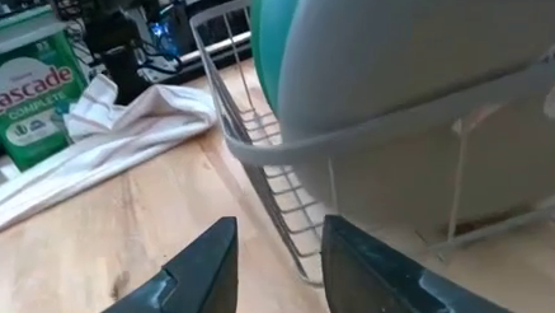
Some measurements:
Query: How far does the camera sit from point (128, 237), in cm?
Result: about 39 cm
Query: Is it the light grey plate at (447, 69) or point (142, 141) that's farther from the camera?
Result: point (142, 141)
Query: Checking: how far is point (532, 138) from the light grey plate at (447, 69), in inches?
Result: about 4 in
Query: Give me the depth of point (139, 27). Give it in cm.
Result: about 70 cm
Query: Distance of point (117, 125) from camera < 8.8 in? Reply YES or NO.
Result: NO
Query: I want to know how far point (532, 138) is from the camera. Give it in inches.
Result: about 9 in
